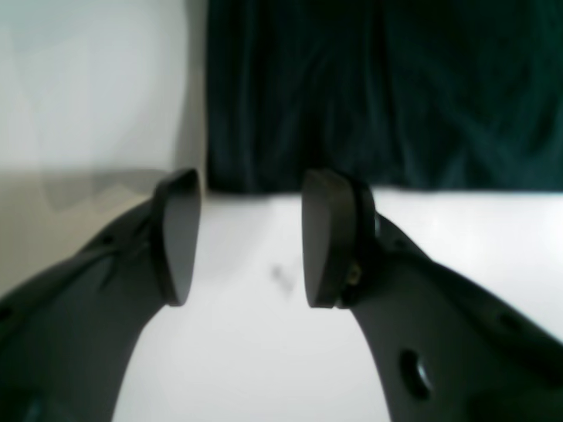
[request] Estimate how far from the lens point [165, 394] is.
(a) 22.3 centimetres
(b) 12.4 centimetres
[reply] (b) 12.4 centimetres
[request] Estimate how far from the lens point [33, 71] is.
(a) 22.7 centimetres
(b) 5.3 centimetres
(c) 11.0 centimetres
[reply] (c) 11.0 centimetres
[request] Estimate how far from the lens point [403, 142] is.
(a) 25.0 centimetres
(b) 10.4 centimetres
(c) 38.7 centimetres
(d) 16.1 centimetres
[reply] (d) 16.1 centimetres
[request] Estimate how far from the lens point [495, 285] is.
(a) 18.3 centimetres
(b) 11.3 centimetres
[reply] (a) 18.3 centimetres
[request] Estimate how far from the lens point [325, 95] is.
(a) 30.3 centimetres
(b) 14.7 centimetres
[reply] (b) 14.7 centimetres
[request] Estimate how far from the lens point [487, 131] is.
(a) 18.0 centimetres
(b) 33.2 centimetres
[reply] (a) 18.0 centimetres
